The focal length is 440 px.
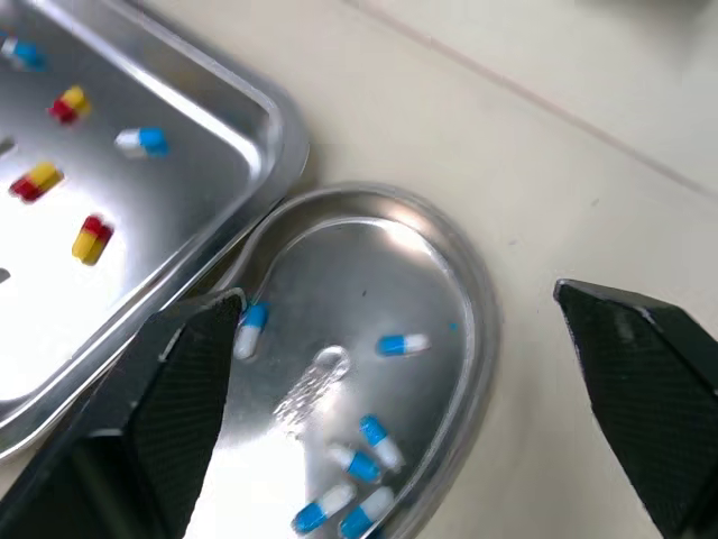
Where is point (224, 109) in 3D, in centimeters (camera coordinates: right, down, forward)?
(-7.0, -8.3, 22.5)

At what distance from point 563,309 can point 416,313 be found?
87 millimetres

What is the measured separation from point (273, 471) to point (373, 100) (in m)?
0.18

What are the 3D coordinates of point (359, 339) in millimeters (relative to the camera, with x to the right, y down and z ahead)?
(0, 29, 182)

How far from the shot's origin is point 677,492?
6.5 centimetres

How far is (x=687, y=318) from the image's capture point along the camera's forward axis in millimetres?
71

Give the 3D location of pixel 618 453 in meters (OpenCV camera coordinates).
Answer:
(0.047, 0.033, 0.079)

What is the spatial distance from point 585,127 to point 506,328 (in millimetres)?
124

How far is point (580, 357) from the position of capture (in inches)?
3.63

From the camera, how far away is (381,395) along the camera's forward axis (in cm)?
17.2

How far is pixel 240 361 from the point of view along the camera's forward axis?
17.8 cm

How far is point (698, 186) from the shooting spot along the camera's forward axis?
211 millimetres

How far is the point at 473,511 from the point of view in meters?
0.15

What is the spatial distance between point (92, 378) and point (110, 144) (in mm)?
132

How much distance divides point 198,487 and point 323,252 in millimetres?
130

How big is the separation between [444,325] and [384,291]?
0.097 ft

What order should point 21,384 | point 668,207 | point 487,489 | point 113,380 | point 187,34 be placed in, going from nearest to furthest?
point 113,380, point 487,489, point 21,384, point 668,207, point 187,34

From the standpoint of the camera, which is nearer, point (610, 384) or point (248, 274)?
point (610, 384)

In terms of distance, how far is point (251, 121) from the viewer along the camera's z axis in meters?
0.22

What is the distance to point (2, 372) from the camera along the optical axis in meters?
0.18

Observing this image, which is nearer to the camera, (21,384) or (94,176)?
(21,384)

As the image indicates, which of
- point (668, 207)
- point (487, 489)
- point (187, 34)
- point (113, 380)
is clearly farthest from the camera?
point (187, 34)

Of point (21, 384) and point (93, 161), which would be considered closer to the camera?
point (21, 384)
